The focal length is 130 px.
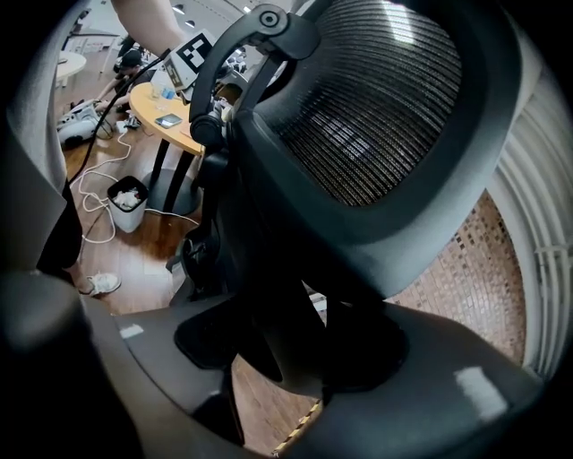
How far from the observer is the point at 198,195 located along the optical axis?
3.852ft

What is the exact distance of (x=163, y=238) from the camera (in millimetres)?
764

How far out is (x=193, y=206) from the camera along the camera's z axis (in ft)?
3.546

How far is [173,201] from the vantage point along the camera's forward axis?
82.2cm

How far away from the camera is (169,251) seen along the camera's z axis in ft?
2.495

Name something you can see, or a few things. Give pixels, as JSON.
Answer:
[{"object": "small bin", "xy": [128, 203]}]

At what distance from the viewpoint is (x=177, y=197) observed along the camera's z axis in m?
0.987

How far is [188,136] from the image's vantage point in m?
0.508

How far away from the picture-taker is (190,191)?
3.685 ft
